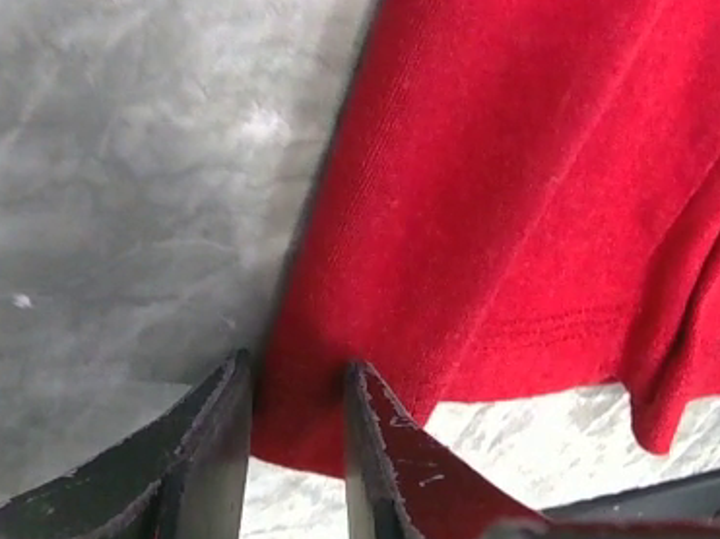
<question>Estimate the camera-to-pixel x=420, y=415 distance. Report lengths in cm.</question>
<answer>About 17.1 cm.</answer>
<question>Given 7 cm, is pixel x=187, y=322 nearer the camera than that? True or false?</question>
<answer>False.</answer>
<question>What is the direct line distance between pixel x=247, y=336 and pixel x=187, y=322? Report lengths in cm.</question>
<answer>About 1.4 cm.</answer>
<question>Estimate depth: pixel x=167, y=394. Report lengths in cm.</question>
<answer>About 14.3 cm.</answer>
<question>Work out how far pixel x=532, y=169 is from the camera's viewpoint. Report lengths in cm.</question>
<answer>About 15.1 cm.</answer>
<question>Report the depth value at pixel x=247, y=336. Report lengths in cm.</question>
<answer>About 14.7 cm.</answer>
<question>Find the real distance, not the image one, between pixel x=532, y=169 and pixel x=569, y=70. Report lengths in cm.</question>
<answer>About 2.0 cm.</answer>
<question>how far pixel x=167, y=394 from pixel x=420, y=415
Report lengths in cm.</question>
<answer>About 5.8 cm.</answer>
